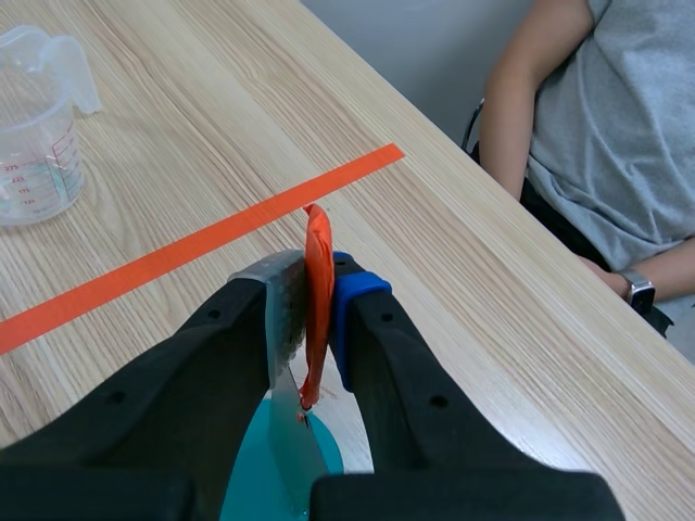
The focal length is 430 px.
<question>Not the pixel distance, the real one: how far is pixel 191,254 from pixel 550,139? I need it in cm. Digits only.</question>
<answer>54.7</answer>
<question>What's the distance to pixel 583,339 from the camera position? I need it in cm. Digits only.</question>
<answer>34.7</answer>
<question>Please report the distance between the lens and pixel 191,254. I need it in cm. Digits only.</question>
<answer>30.7</answer>
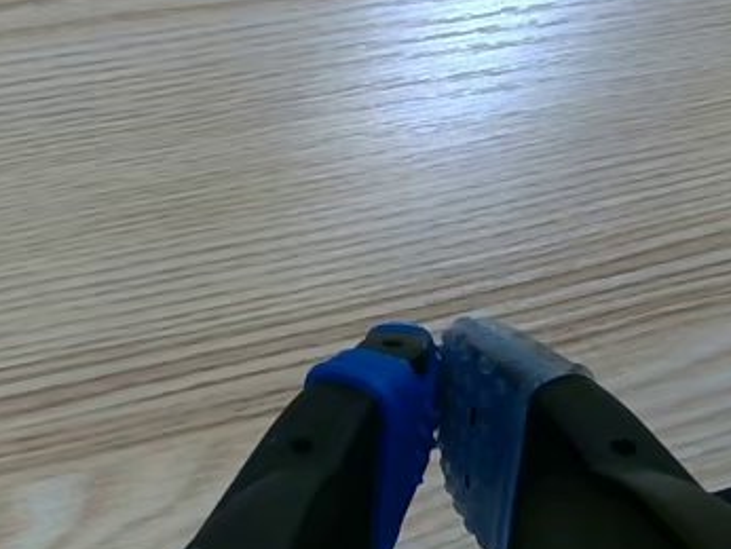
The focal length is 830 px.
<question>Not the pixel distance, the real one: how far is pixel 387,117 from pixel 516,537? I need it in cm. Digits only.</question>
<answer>9.8</answer>
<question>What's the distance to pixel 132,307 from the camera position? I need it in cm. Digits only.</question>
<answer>16.1</answer>
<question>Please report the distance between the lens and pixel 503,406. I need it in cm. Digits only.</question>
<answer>11.1</answer>
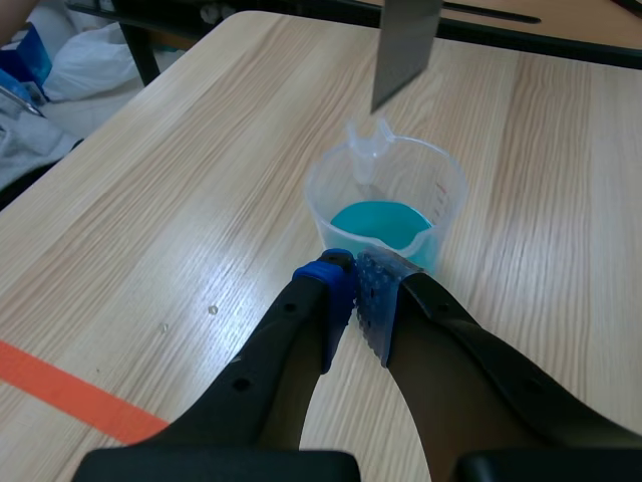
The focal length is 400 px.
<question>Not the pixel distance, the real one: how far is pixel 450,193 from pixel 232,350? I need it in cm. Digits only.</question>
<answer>17.4</answer>
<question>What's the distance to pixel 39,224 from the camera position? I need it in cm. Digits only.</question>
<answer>33.6</answer>
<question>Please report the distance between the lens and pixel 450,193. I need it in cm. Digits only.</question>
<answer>24.0</answer>
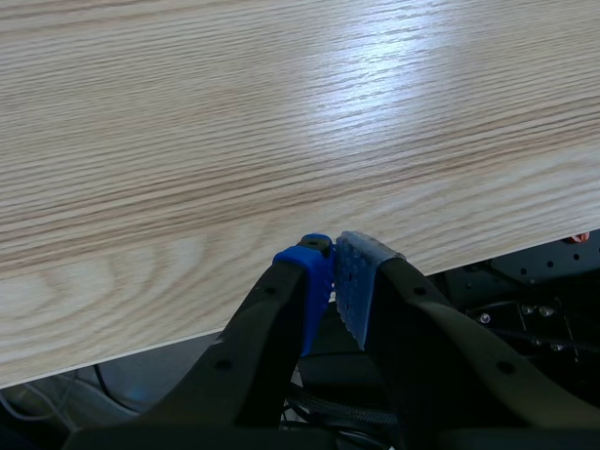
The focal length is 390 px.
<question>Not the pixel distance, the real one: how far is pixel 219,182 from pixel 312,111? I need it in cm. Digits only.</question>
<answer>4.5</answer>
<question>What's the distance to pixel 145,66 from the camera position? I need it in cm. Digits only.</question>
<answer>14.6</answer>
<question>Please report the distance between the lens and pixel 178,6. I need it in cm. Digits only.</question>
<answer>15.1</answer>
